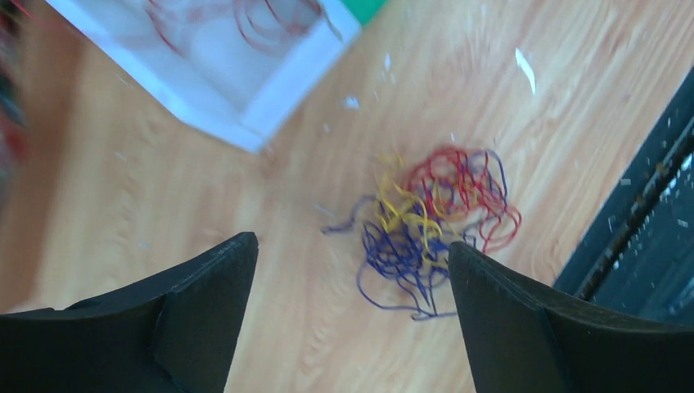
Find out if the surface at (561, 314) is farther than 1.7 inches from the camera Yes.
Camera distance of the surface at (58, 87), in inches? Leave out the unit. 10.8
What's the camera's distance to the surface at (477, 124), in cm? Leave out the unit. 28.4
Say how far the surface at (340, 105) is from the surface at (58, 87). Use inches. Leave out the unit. 8.8
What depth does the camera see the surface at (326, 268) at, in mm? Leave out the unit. 324
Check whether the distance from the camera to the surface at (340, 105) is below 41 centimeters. Yes.
